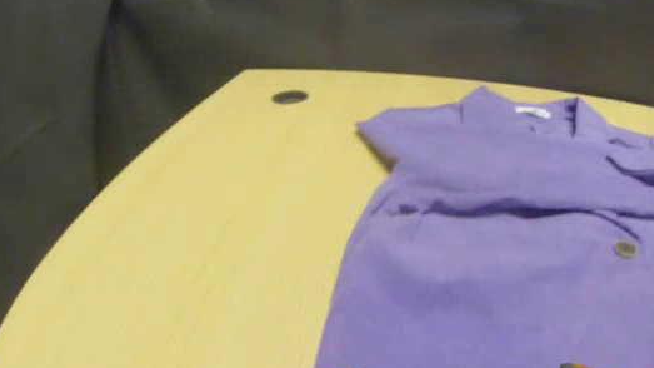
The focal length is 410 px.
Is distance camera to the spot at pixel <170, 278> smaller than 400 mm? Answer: Yes.
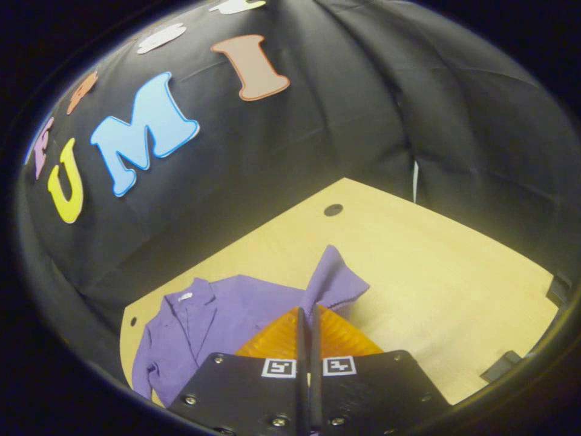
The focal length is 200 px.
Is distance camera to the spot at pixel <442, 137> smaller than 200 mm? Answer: No.
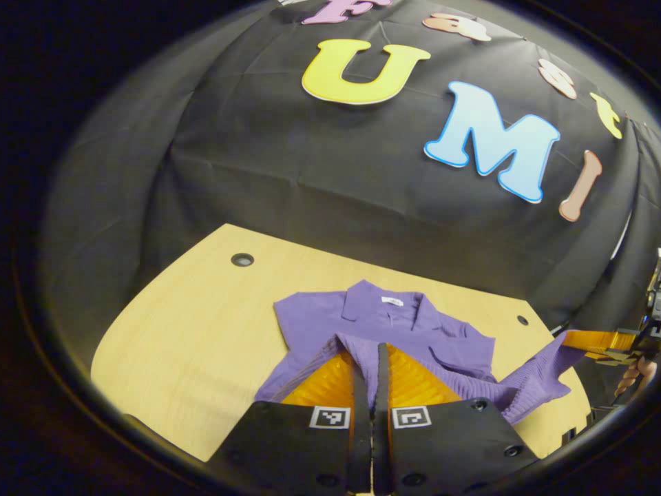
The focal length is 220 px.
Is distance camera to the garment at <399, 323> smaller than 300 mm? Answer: No.
